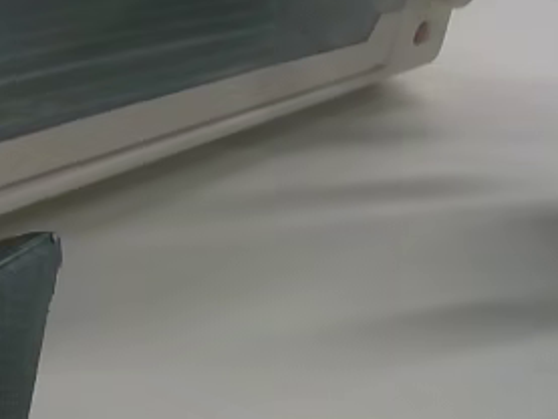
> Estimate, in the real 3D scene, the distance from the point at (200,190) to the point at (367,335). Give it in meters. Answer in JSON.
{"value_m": 0.097}
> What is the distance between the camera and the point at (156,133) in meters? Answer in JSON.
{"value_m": 0.310}
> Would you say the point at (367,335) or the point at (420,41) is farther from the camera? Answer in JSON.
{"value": "point at (420,41)"}
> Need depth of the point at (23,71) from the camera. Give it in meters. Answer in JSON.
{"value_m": 0.262}
